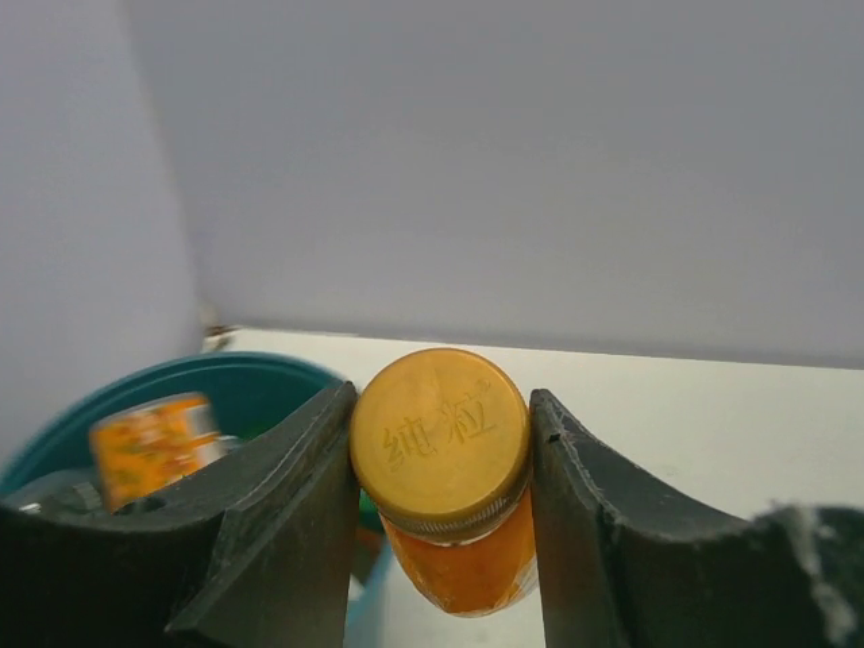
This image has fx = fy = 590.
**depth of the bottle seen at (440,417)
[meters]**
~0.116 m

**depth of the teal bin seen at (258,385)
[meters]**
~0.434 m

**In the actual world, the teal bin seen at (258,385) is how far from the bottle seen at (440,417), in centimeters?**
~35.2 cm

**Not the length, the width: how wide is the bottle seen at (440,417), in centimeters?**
~3.2 cm

